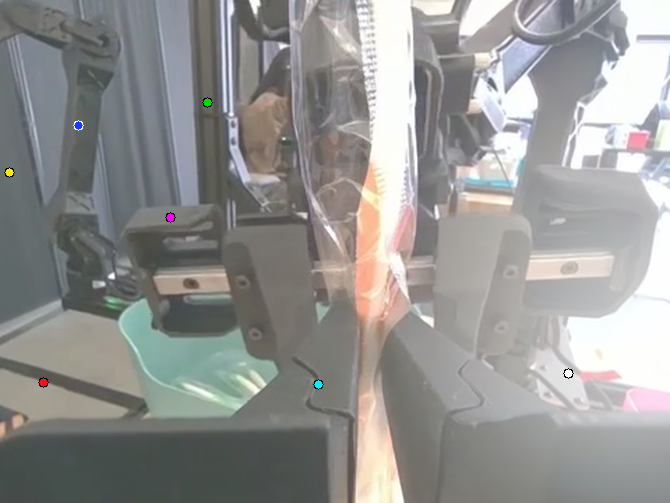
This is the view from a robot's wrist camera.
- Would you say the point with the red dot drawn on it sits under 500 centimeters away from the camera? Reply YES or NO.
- YES
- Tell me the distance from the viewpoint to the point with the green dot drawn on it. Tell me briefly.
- I'd say 51.3 centimeters.
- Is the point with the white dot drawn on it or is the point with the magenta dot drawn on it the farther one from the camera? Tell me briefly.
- The point with the white dot drawn on it is more distant.
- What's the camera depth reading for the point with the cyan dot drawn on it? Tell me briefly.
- That's 6.7 centimeters.
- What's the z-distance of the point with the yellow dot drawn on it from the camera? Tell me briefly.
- Approximately 206.3 centimeters.
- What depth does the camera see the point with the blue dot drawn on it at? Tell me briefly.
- Roughly 66.7 centimeters from the viewpoint.
